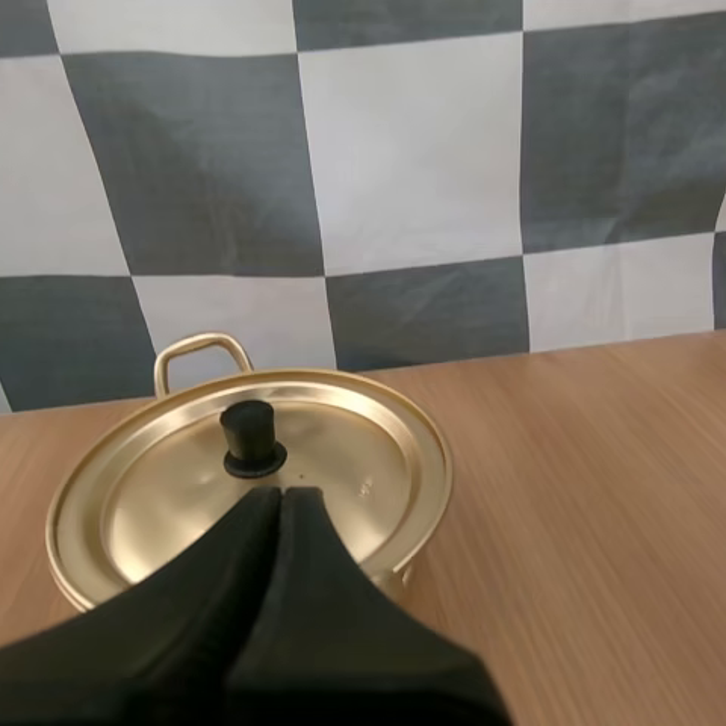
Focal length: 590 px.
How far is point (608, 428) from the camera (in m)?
0.38
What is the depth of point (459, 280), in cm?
45.9
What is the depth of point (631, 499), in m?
0.32
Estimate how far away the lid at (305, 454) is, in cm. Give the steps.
True span ≈ 16.9 cm
Endpoints: (69, 479), (443, 440)
Span in the image = sqrt((443 - 69)^2 + (479 - 440)^2) = 376 px
Distance = focal length * true span / span in the image = 590 * 16.9 / 376 = 26.5 cm
